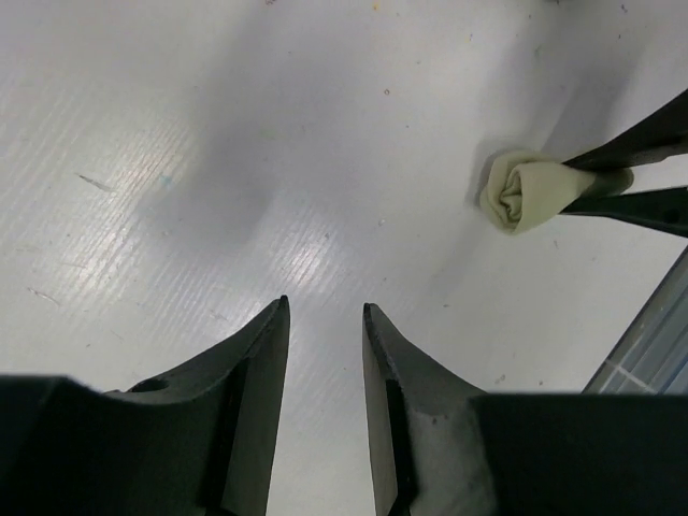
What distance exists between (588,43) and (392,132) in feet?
0.473

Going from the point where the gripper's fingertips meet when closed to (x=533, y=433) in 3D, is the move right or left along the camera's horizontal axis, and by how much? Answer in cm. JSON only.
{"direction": "right", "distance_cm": 2.0}

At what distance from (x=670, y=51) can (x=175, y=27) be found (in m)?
0.316

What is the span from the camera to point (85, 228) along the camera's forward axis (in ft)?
0.688

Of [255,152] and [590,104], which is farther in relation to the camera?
[590,104]

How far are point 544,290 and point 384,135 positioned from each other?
169 millimetres

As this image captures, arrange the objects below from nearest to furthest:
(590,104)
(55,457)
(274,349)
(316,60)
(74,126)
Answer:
(55,457) → (274,349) → (74,126) → (316,60) → (590,104)

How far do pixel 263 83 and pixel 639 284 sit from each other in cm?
32.3

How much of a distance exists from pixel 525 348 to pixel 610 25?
0.225 meters

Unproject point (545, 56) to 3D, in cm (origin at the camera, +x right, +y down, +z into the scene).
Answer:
(12.6, -12.7, 25.8)

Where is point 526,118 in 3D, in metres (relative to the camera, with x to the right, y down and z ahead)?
(0.117, -0.090, 0.266)

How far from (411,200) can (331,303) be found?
0.080 meters

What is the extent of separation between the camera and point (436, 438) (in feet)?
0.148

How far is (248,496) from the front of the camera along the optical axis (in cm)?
9.2

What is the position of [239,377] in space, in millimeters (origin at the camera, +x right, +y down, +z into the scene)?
(-20, 23, 82)

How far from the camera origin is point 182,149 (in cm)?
21.3

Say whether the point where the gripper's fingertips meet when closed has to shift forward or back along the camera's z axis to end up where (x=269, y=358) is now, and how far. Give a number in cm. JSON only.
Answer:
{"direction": "back", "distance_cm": 3.9}

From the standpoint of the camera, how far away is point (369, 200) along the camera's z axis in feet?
0.819

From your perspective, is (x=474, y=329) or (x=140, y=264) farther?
(x=474, y=329)

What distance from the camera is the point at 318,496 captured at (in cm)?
29.7

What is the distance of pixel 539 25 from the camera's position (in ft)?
0.825

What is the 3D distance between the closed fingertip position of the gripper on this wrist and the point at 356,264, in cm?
11.1

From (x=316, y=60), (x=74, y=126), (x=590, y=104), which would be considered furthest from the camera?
(x=590, y=104)

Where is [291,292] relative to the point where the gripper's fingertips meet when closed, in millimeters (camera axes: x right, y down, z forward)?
(-24, 1, 101)

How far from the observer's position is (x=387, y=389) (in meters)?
0.074

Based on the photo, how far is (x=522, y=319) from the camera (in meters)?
0.309
